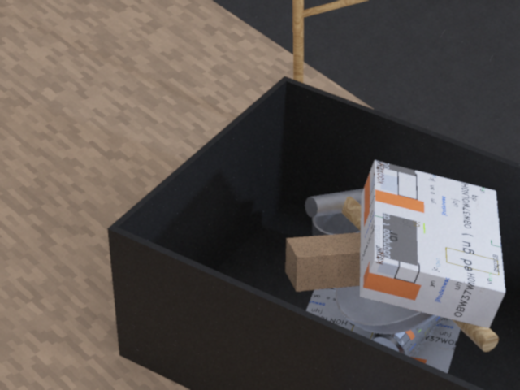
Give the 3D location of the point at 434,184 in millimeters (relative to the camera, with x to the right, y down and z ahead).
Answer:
(224, -14, 2252)

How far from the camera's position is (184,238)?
7.744ft

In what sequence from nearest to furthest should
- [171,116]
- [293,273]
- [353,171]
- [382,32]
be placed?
[293,273] < [353,171] < [171,116] < [382,32]

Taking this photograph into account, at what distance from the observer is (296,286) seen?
7.280 ft

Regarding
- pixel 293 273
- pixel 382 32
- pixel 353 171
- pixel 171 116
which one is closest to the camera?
pixel 293 273

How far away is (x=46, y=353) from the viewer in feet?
7.703

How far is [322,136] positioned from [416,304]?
41.5 centimetres

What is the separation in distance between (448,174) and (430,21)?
1.782 metres

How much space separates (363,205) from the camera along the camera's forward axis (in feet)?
7.410

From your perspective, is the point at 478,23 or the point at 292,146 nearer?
the point at 292,146

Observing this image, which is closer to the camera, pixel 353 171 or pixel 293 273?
pixel 293 273

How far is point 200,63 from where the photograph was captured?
2.877 meters

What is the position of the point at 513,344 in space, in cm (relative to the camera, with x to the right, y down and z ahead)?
(33.7, 19.9, 234.1)

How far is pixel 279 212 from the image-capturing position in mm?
2567

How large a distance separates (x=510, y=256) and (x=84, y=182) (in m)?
0.663

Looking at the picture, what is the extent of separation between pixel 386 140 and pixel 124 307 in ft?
1.411

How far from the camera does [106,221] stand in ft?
8.409

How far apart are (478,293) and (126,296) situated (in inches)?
18.07

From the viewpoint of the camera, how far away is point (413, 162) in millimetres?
2392

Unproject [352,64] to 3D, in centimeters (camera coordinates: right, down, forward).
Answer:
(20.8, -29.5, 396.8)

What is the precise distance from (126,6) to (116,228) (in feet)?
2.937

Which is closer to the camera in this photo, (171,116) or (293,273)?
(293,273)

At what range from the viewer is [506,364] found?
2.311 m
